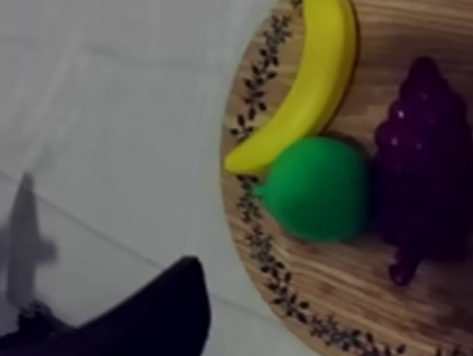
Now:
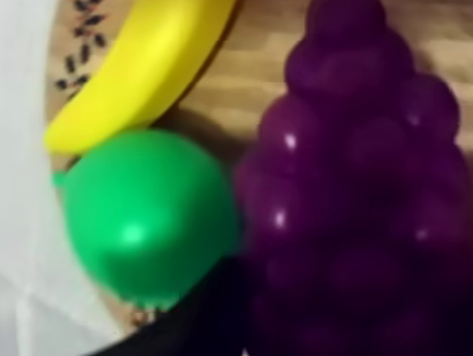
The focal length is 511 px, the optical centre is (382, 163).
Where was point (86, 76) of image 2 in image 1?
[252, 127]
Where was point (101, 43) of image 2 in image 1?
[263, 108]
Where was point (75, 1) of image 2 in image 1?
[246, 82]
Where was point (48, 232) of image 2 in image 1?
[210, 229]
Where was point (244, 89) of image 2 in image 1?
[353, 137]
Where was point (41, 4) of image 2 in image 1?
[216, 82]
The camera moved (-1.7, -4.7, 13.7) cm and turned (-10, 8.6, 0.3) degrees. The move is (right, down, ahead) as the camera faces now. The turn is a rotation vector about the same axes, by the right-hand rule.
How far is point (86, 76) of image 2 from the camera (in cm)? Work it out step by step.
Same point in image 1: (252, 127)
Lens distortion: too large to triangulate
Depth ≈ 18.5 cm
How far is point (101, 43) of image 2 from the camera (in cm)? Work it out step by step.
Same point in image 1: (263, 108)
Lens distortion: too large to triangulate
Depth ≈ 18.1 cm
